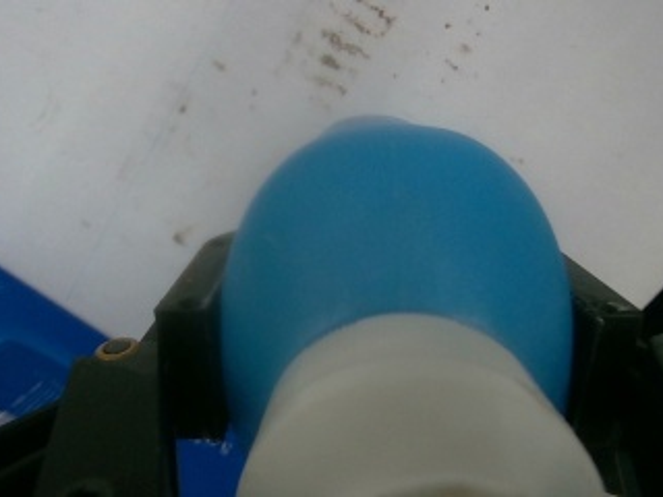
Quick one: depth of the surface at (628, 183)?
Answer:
9.9 in
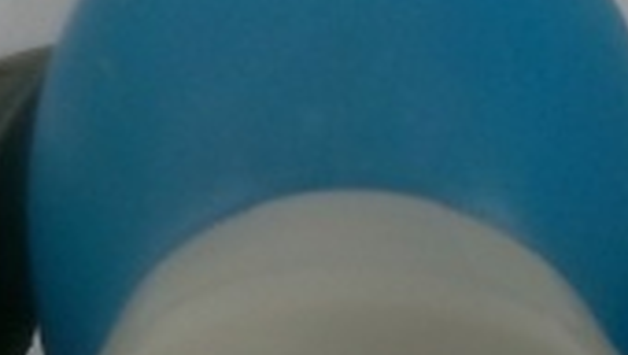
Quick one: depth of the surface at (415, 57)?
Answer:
2.8 in
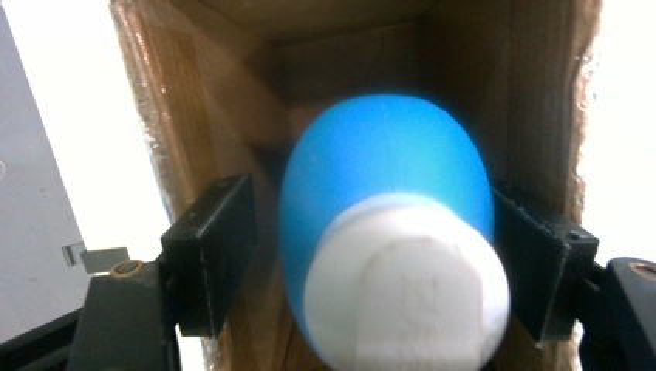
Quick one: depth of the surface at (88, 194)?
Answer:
11.4 in
